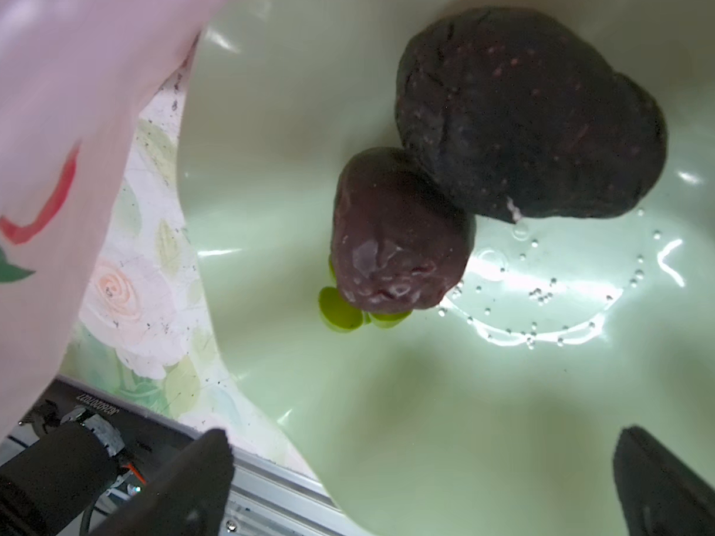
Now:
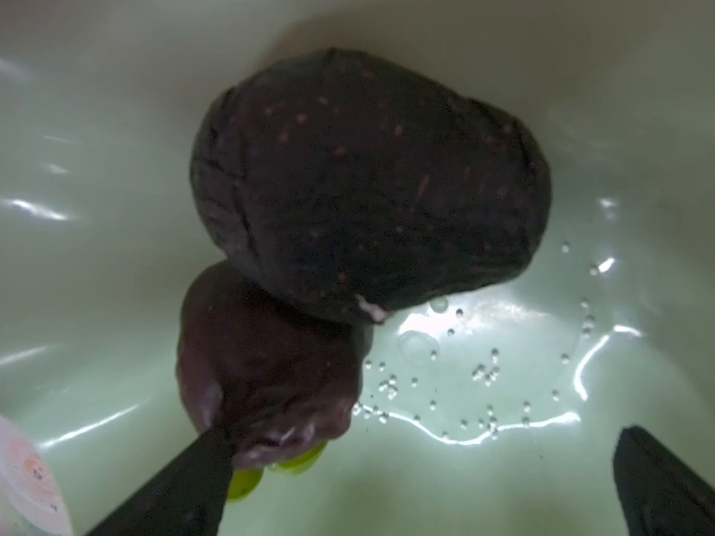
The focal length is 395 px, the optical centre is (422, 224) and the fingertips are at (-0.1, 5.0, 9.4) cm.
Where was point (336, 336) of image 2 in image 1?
[458, 232]
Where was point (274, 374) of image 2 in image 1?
[415, 246]
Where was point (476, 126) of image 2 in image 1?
[629, 98]
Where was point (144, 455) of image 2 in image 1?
[267, 283]
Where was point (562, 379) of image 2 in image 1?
[600, 315]
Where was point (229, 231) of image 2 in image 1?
[428, 128]
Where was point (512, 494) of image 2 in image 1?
[535, 391]
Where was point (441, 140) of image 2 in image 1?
[603, 101]
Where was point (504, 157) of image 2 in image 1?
[643, 125]
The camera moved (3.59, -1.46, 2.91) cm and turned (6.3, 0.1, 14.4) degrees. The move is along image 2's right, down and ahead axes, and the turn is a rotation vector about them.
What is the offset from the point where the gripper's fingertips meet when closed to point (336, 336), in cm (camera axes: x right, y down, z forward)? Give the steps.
Match in image 1: (458, 232)
Lens distortion: small
Without the rotation = (458, 232) rotated by (-6.3, -0.1, -14.4) degrees = (464, 266)
Shift in x = 464 − 336 = 128 px
Pixels from centre = 464 − 422 = 42 px
Depth = (focal length × move right − pixels from centre × move ahead) ÷ shift = (395 × 3.59 − 42 × 2.91) ÷ 128 = (1418.05 − 122.22) ÷ 128 = 1295.83 ÷ 128 = 10.1 cm
Right of the camera ≈ -2.2 cm
Down from the camera ≈ 2.7 cm
From the fingertips = (right, down, depth) − fingertips = (-2.2, 2.7, 10.1) − (-0.1, 5.0, 9.4) = (-2.1, -2.3, 0.7) cm
Would closing now pinch that exact spot? no
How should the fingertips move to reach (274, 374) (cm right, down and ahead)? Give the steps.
Match in image 1: (415, 246)
Lens distortion: small
Without the rotation = (415, 246) rotated by (-6.3, -0.1, -14.4) degrees = (425, 291)
Shift in x = 425 − 274 = 151 px
Pixels from centre = 425 − 422 = 3 px
Depth = (focal length × move right − pixels from centre × move ahead) ÷ shift = (395 × 3.59 − 3 × 2.91) ÷ 151 = (1418.05 − 8.73) ÷ 151 = 1409.32 ÷ 151 = 9.3 cm
Right of the camera ≈ -3.5 cm
Down from the camera ≈ 3.3 cm
From the fingertips = (right, down, depth) − fingertips = (-3.5, 3.3, 9.3) − (-0.1, 5.0, 9.4) = (-3.4, -1.7, -0.1) cm
Would closing now pinch that exact spot? maybe
